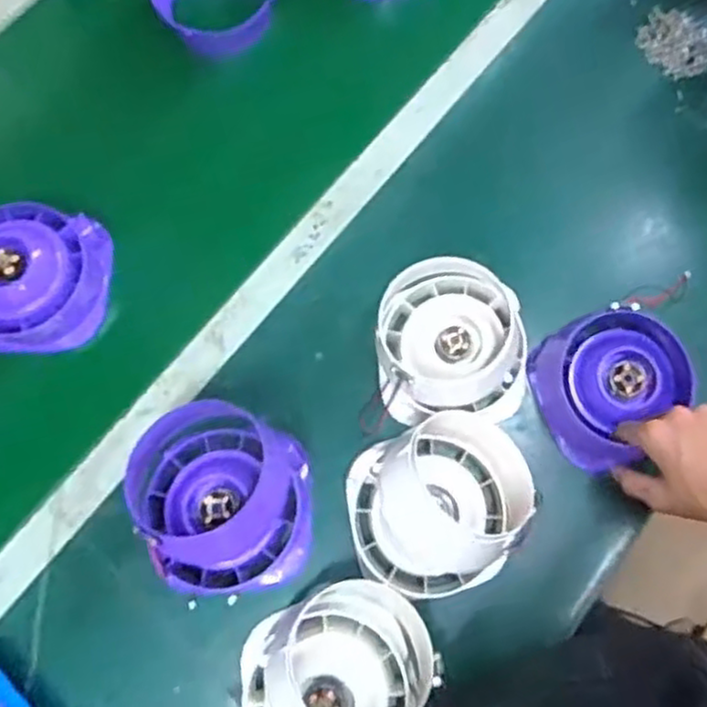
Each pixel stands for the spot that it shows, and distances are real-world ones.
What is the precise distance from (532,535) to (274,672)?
255 mm

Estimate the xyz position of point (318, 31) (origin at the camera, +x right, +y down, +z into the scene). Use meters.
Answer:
(-0.049, -0.448, 0.968)

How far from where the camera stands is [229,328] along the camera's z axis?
27.94 inches

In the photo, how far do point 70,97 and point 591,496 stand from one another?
727 mm

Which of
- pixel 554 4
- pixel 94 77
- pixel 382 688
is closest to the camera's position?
pixel 382 688

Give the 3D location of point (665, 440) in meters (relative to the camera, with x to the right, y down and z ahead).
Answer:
(0.238, 0.066, 0.532)

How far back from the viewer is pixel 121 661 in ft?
2.180

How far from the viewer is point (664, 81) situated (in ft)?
2.346

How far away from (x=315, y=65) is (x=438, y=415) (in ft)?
1.953

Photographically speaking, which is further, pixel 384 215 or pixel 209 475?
pixel 384 215

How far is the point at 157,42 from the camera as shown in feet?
2.838

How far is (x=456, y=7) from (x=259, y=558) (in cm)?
96.3

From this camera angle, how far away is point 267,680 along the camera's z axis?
58.8cm

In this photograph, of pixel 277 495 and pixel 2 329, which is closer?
pixel 277 495

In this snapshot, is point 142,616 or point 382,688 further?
point 142,616

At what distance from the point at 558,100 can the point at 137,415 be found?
1.802 ft

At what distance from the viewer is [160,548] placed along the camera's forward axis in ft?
1.950

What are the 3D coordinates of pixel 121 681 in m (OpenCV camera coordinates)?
(-0.192, 0.275, 0.661)

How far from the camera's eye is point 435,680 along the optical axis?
56.8 cm

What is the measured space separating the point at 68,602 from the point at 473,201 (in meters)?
0.553

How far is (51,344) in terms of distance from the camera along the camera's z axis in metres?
0.719

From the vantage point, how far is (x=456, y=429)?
2.055 feet

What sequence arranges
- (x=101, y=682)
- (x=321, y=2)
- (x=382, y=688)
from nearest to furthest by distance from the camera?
(x=382, y=688) → (x=101, y=682) → (x=321, y=2)
